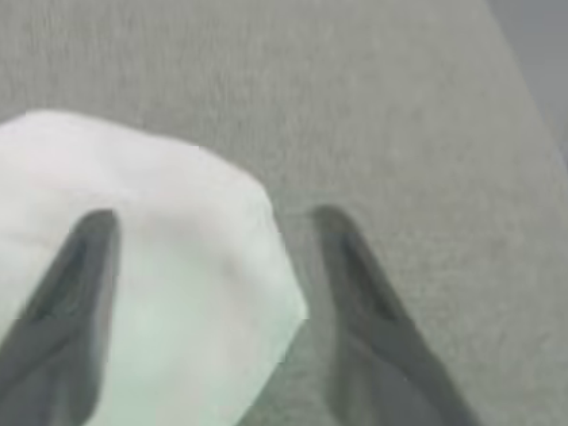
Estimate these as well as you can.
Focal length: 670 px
the spot at [215, 39] depth	0.250m
direct distance the spot at [206, 81]–the spot at [296, 106]	0.035m
depth at the spot at [206, 81]	0.240m
measured depth of the spot at [208, 92]	0.238m
the spot at [154, 103] distance from lens	0.228m
